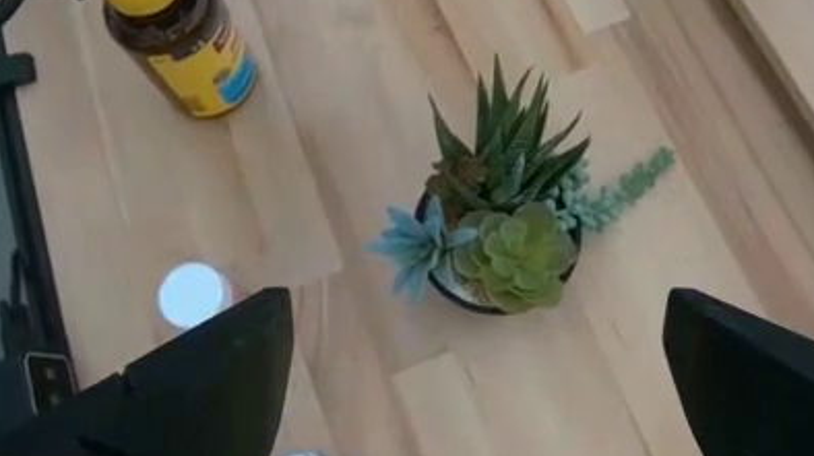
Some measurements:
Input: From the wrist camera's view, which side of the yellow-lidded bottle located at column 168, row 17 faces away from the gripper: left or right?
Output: left
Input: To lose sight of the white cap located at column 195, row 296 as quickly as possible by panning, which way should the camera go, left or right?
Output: right
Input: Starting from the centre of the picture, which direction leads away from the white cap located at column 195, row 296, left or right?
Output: right
